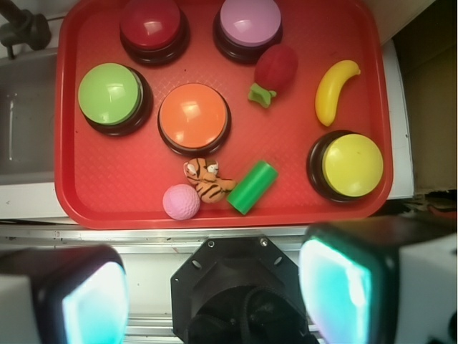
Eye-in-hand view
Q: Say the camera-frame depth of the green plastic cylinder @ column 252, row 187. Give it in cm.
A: around 26.0 cm
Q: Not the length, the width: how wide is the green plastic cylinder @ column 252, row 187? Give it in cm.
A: around 2.8 cm
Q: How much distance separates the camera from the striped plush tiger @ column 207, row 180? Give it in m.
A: around 0.261 m
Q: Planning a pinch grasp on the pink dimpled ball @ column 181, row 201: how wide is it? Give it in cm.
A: around 4.0 cm
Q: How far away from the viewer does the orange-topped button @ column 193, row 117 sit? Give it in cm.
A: around 25.3 cm
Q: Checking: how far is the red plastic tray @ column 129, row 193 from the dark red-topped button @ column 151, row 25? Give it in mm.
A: around 197 mm
